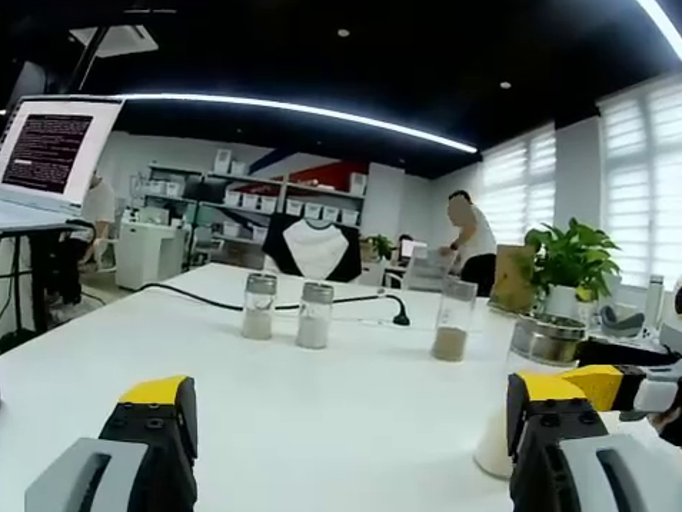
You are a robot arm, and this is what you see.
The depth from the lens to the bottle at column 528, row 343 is 0.5 feet.
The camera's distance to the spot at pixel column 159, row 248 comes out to 10.0 feet.
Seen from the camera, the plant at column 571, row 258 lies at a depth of 2.5 feet.
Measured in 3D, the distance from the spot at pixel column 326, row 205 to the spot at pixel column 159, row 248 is 9.4 feet.
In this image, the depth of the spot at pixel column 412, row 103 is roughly 10.4 feet.
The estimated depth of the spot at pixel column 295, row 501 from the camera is 0.4 feet.
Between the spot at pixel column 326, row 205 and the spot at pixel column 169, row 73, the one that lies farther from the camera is the spot at pixel column 326, row 205.
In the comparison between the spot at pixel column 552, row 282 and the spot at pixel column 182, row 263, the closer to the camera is the spot at pixel column 552, row 282.
